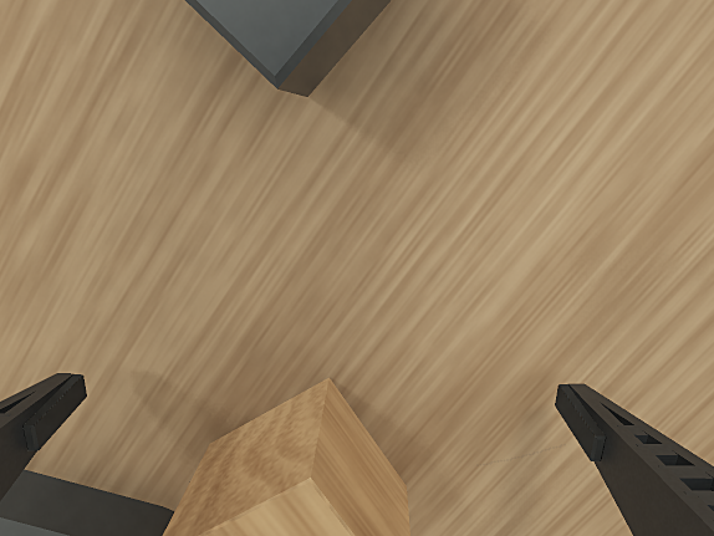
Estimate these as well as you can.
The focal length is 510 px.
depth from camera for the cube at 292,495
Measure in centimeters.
The camera is 10 centimetres from the cube at 292,495.

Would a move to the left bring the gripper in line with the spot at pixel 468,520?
No.

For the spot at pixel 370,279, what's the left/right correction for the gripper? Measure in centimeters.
1 centimetre to the right, roughly.

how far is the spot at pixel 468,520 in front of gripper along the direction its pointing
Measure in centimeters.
Close to 1 centimetre.

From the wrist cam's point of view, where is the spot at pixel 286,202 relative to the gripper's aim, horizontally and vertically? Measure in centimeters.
That's 1 centimetre to the left and 4 centimetres up.

